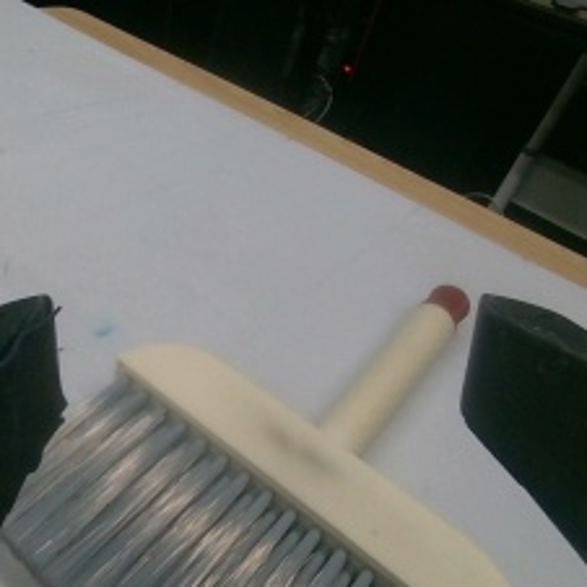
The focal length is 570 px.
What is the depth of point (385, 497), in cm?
18.8
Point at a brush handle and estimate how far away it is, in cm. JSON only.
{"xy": [370, 403], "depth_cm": 23.3}
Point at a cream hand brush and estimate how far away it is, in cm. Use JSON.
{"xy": [203, 512], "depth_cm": 18.1}
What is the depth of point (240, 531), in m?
0.179
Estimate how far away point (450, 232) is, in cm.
39.3
